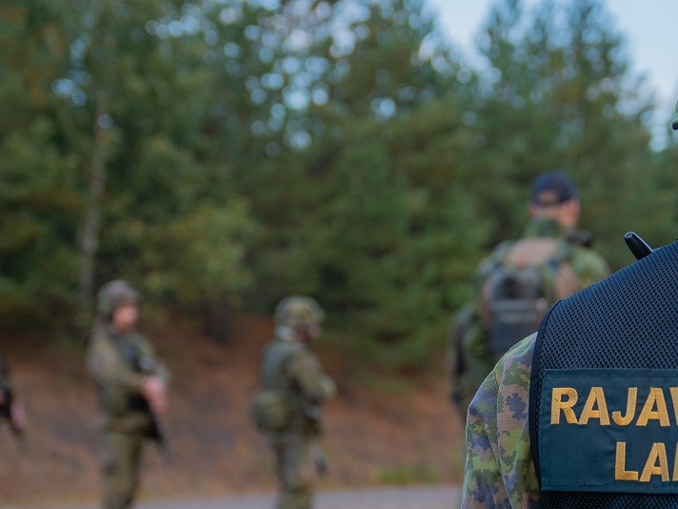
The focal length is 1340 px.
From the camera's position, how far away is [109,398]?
11.3 m

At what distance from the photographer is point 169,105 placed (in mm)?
24599

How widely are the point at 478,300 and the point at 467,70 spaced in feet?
75.7

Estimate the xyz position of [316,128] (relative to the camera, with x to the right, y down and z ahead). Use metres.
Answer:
(-0.41, -2.53, 27.50)

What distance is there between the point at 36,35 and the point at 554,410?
931 inches

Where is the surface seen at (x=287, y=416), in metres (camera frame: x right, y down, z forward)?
(-0.41, 1.31, 10.90)

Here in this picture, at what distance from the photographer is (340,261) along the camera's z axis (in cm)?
2659

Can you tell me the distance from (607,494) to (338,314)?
25.8 meters

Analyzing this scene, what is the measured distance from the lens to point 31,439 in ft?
77.4

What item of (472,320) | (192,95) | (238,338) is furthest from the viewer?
(238,338)

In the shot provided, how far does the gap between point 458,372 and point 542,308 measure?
7.72ft

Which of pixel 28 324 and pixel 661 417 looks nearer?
pixel 661 417

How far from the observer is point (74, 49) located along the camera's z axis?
24.3m

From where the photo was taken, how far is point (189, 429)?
84.5 ft

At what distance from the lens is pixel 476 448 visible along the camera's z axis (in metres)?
2.20

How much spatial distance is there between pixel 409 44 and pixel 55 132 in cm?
765

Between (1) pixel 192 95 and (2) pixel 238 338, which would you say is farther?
(2) pixel 238 338

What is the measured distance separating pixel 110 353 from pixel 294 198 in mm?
15592

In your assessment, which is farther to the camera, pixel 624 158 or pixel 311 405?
pixel 624 158

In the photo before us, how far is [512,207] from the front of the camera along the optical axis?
29.7 metres

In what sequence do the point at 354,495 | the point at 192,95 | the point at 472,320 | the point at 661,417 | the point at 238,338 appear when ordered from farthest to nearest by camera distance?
the point at 238,338, the point at 192,95, the point at 354,495, the point at 472,320, the point at 661,417

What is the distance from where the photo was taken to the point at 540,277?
7.60 m

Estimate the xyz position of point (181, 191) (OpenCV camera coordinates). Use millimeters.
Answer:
(-2793, -1123, 24869)
